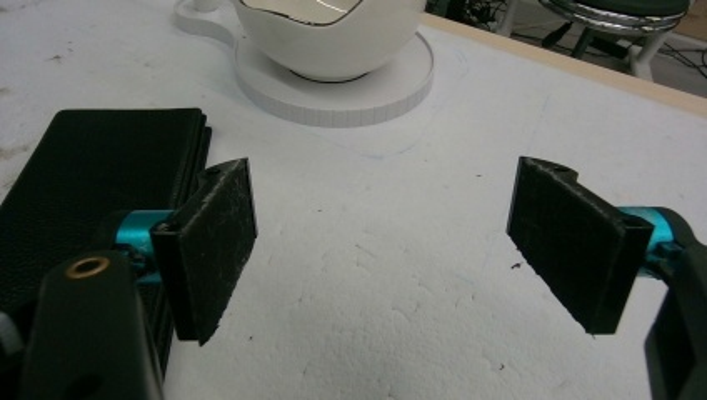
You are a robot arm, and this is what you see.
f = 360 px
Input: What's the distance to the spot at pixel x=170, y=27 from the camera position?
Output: 34.3 centimeters
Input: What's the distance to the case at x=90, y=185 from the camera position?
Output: 19.1 centimeters
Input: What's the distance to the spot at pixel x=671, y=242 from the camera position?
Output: 7.4 centimeters
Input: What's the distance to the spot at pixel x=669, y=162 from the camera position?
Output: 25.8 centimeters
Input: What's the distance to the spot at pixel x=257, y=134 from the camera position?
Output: 25.3 centimeters
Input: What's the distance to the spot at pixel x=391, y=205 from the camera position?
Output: 21.8 centimeters
